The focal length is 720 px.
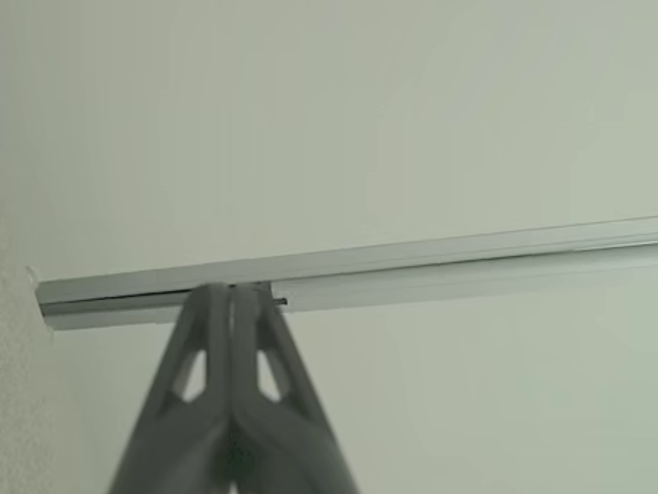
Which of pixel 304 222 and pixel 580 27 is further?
pixel 304 222

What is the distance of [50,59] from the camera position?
0.654 metres

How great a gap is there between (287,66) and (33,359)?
0.387 m

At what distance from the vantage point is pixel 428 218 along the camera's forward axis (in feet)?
2.432

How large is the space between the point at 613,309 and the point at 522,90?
26.2 centimetres

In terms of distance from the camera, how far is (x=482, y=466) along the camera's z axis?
870 mm

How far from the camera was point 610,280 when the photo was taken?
2.462 feet

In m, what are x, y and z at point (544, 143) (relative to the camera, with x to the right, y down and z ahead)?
(0.204, -0.099, 0.715)

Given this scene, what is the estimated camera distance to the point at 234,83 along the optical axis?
0.675m

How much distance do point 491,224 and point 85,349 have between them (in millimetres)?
439

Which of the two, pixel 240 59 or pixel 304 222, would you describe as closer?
pixel 240 59

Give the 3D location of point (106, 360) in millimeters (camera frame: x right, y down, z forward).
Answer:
(-238, 123, 754)

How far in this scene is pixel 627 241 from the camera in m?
0.716

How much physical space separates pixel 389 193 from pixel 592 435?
382 millimetres

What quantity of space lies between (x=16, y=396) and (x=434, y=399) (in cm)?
55.8

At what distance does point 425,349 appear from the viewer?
2.639 ft

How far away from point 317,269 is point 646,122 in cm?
33.8

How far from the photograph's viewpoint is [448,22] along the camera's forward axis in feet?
2.176

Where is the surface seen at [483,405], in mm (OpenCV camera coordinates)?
(174, 179, 836)

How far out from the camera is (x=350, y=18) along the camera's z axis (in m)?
0.657
